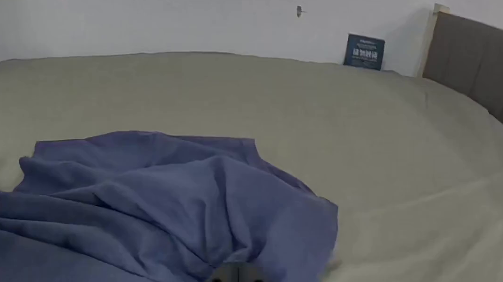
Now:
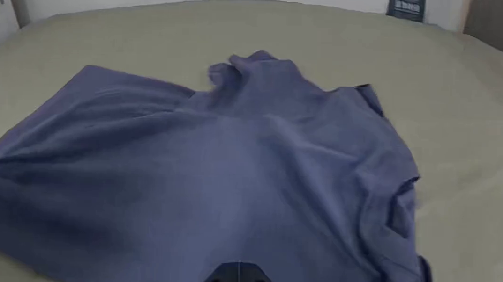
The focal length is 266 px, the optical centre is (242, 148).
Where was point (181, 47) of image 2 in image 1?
[120, 114]
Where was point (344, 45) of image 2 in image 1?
[299, 107]
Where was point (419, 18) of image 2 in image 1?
[377, 66]
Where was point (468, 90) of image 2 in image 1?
[434, 149]
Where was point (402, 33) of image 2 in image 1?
[361, 86]
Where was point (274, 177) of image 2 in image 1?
out of view
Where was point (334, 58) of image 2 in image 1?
[287, 127]
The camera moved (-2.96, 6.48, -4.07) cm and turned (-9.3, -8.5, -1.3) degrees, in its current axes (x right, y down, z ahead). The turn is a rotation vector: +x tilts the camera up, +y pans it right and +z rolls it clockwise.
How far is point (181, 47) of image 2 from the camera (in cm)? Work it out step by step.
In image 1: (120, 114)
Lens distortion: too large to triangulate
Depth: about 51.3 cm
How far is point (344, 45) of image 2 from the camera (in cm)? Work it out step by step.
In image 1: (299, 107)
Lens distortion: too large to triangulate
Depth: about 53.6 cm
